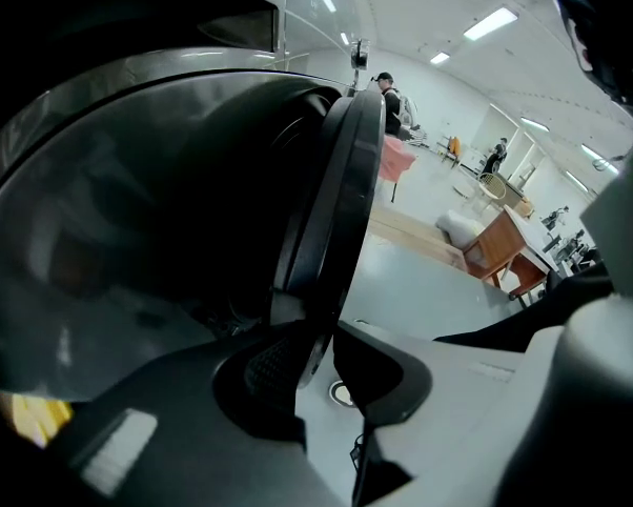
The surface at 327,201 lies at roughly 3.7 inches from the camera.
In this photo, of the surface at 324,188 and the surface at 462,194, the more distant one is the surface at 462,194.
Along the camera's viewing axis, the surface at 402,313 is 24.9 inches out.
In this image, the depth of the surface at 360,159 is roughly 3.5 inches.
Between the surface at 433,210 and the surface at 444,143, the more distant from the lens is the surface at 444,143.
